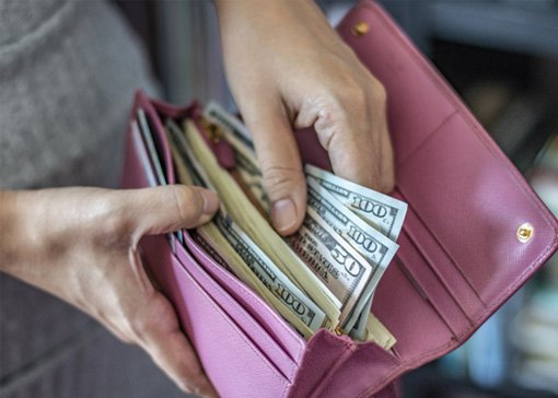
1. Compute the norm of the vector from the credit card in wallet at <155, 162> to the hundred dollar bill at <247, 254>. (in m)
0.083
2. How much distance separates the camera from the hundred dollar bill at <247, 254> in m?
0.589
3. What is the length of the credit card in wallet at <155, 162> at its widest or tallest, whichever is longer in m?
0.084
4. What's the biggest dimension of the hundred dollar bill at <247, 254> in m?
0.137
